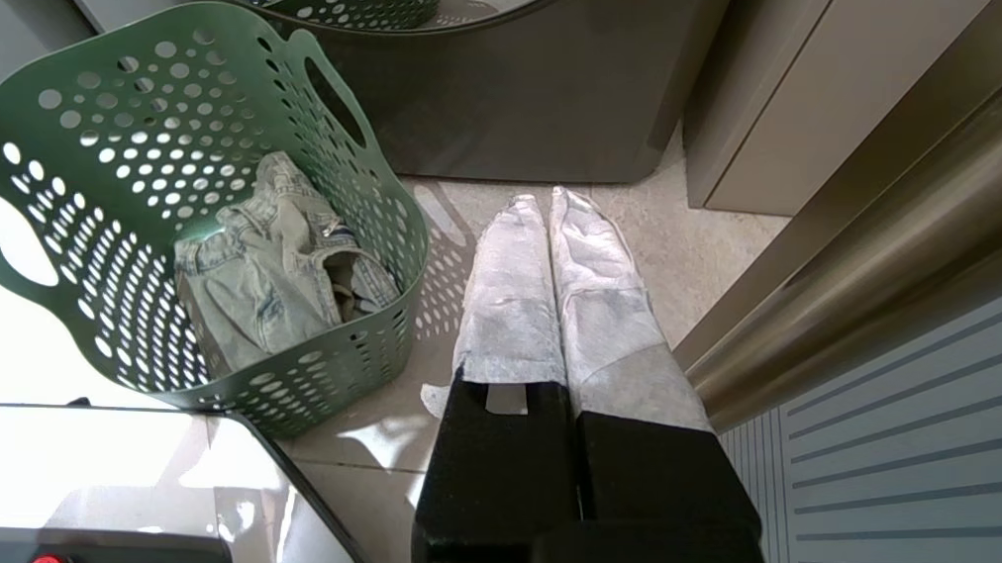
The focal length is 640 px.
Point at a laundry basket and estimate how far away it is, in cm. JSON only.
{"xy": [127, 131], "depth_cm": 69.4}
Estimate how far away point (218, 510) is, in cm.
48.2
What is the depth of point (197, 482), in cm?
49.0
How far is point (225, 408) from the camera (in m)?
0.525
